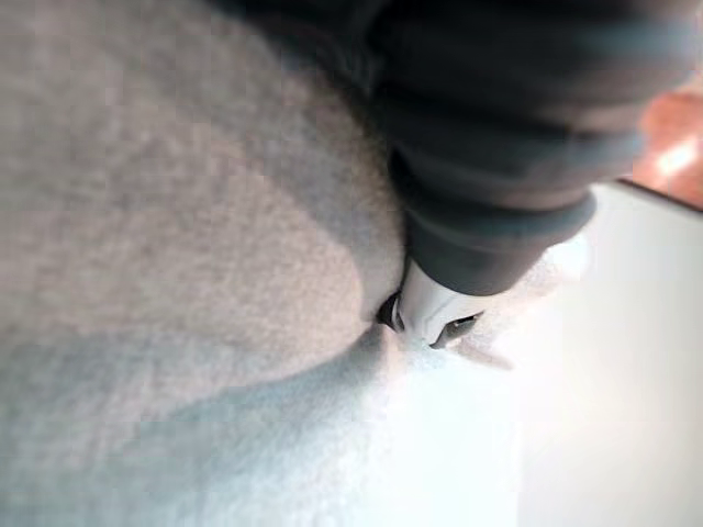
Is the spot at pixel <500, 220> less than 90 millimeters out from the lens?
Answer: Yep
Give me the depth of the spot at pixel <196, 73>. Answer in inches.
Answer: Around 2.6 inches.
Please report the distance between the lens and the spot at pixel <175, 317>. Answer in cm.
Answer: 8.0 centimeters, roughly.
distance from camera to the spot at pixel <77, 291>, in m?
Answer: Close to 0.094 meters.
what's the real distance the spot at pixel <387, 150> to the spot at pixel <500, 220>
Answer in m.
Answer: Close to 0.027 meters.
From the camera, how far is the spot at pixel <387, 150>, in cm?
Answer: Approximately 7.0 centimeters.
